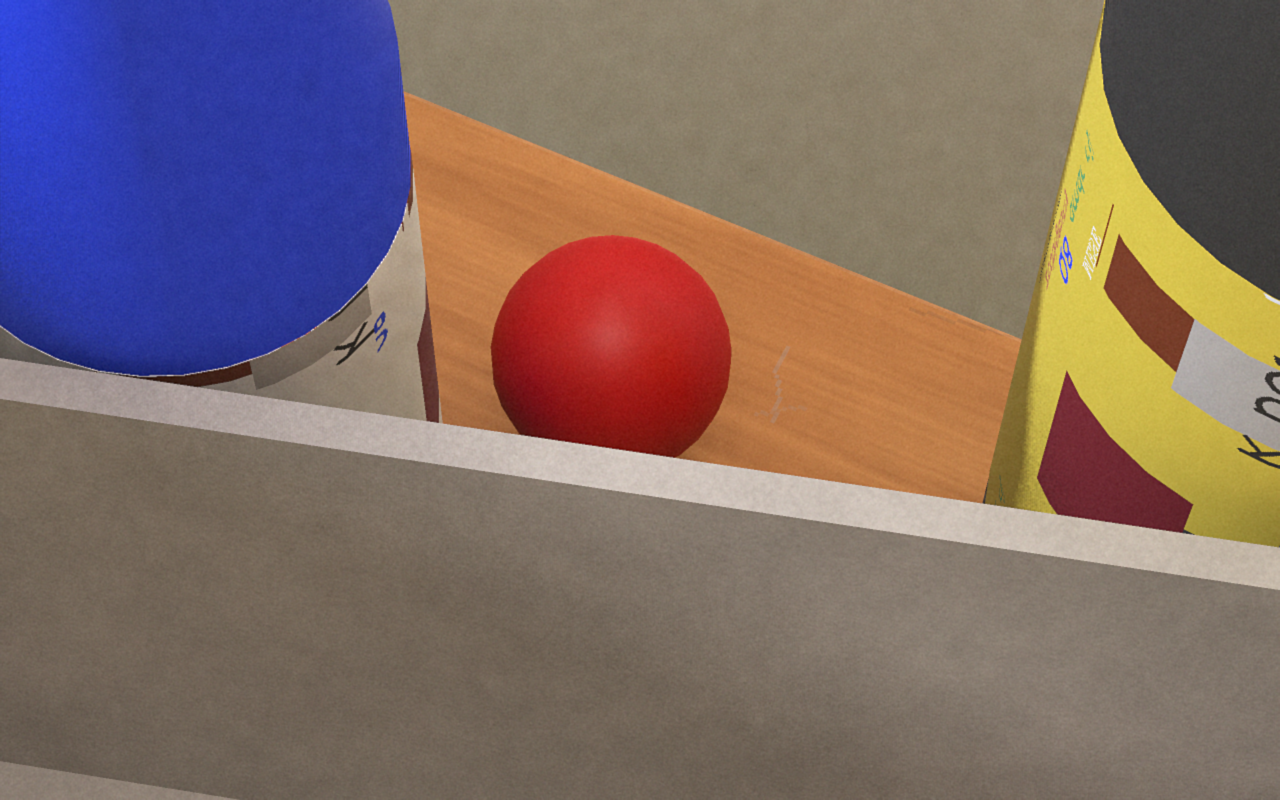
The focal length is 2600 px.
Give the depth of the spot at [20, 418] relative to the camera.
Answer: around 31.1 centimetres
Out of the spot at [726, 370] and the spot at [1161, 40], which is closer in?
Answer: the spot at [1161, 40]
Estimate how far from the lens the ball at pixel [612, 348] is.
Answer: around 41.0 centimetres
distance from camera to the spot at [556, 799]?
Answer: around 38.5 centimetres
Taking depth into account, what's the distance between the spot at [292, 345] and the spot at [726, 370]?
Answer: around 12.0 centimetres
So how far away from us is the spot at [292, 345] in this picture?
Answer: around 31.9 centimetres
